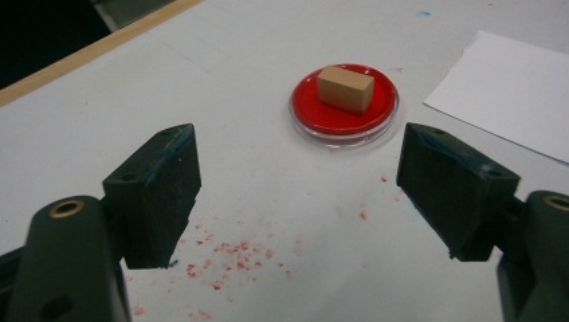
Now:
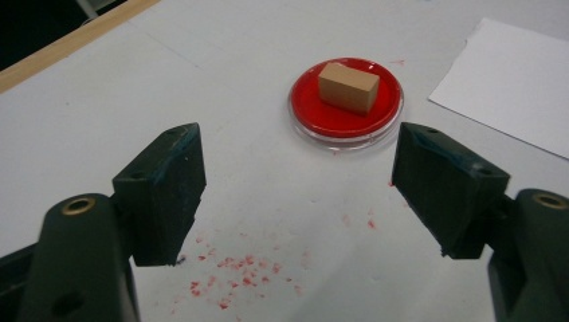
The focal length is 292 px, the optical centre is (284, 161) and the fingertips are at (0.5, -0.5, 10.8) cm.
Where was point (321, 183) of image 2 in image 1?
[317, 177]
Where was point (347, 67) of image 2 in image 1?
[344, 70]
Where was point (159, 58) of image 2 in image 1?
[172, 64]
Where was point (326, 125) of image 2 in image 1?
[324, 124]
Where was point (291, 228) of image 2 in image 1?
[286, 218]
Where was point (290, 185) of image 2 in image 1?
[287, 179]
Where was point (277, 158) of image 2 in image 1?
[276, 154]
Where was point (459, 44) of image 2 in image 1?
[456, 55]
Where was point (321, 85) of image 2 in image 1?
[319, 85]
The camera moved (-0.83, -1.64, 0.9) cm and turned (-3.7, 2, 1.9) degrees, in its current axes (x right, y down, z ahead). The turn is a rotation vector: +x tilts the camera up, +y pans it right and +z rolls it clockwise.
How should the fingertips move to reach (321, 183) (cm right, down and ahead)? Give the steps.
Same point in image 1: (317, 177)
Lens distortion: small
Without the rotation = (317, 177) rotated by (3.7, -2, -1.9) degrees = (307, 157)
Disparity in y = 157 - 183 = -26 px
Pixels from centre = 157 - 161 = -4 px
Depth = (focal length * move down - pixels from centre * move ahead) / disparity = (292 * (-1.64) - (-4) * 0.9) / (-26) = (-478.88 - (-3.6)) / (-26) = -475.28 / (-26) = 18.3 cm
Right of the camera = (x - centre x) * depth / focal length = (321 - 284) * 18.3 / 292 = 2.3 cm
Down from the camera = (y - centre y) * depth / focal length = (183 - 161) * 18.3 / 292 = 1.4 cm
Offset = (right, down, depth) - fingertips = (2.3, 1.4, 18.3) - (0.5, -0.5, 10.8) = (1.8, 1.9, 7.5) cm
Would closing now pinch that exact spot? no
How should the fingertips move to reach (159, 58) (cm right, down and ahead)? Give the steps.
Same point in image 1: (172, 64)
Lens distortion: small
Without the rotation = (172, 64) rotated by (3.7, -2, -1.9) degrees = (154, 45)
Disparity in y = 45 - 58 = -13 px
Pixels from centre = 45 - 161 = -116 px
Depth = (focal length * move down - pixels from centre * move ahead) / disparity = (292 * (-1.64) - (-116) * 0.9) / (-13) = (-478.88 - (-104.4)) / (-13) = -374.48 / (-13) = 28.8 cm
Right of the camera: about -12.5 cm
Down from the camera: about -10.2 cm
Offset = (right, down, depth) - fingertips = (-12.5, -10.2, 28.8) - (0.5, -0.5, 10.8) = (-13.0, -9.7, 18.0) cm
Would closing now pinch that exact spot? no
